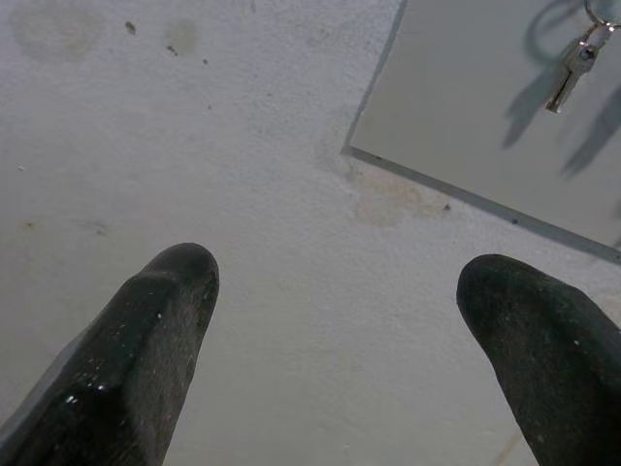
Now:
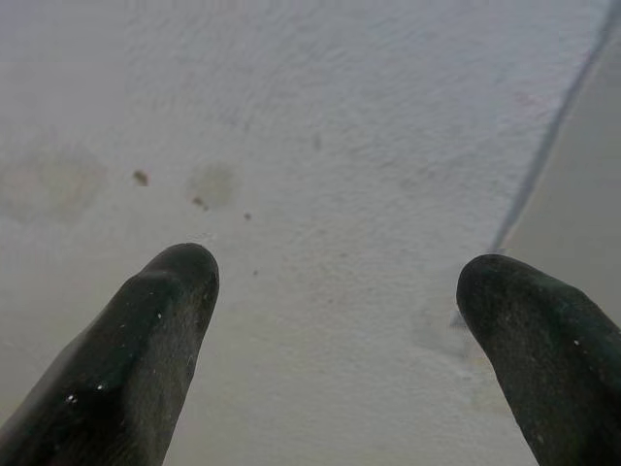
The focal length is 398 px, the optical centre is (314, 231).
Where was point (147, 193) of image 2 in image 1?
[135, 41]
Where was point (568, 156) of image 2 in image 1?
[412, 26]
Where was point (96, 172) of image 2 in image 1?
[98, 21]
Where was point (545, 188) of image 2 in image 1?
[399, 49]
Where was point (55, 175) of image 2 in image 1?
[66, 22]
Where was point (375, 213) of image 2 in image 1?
[291, 62]
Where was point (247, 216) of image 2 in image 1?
[205, 61]
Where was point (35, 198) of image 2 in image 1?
[50, 40]
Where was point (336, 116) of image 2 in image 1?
out of view
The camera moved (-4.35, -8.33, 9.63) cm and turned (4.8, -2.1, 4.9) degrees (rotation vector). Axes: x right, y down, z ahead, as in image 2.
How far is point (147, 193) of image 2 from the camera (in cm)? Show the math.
Match in image 1: (135, 41)
Lens distortion: small
Without the rotation = (135, 41) rotated by (-4.8, 2.1, -4.9) degrees = (145, 97)
Disparity in y = 97 - 193 = -96 px
Pixels from centre = 97 - 231 = -134 px
Depth = (focal length * move down - pixels from centre * move ahead) / disparity = (398 * (-8.33) - (-134) * 9.63) / (-96) = (-3315.34 - (-1290.42)) / (-96) = -2024.92 / (-96) = 21.1 cm
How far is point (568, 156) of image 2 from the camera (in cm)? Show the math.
Match in image 1: (412, 26)
Lens distortion: small
Without the rotation = (412, 26) rotated by (-4.8, 2.1, -4.9) degrees = (407, 57)
Disparity in x = 407 - 568 = -161 px
Pixels from centre = 407 - 314 = 93 px
Depth = (focal length * move right - pixels from centre * move ahead) / disparity = (398 * (-4.35) - 93 * 9.63) / (-161) = (-1731.3 - 895.59) / (-161) = -2626.89 / (-161) = 16.3 cm
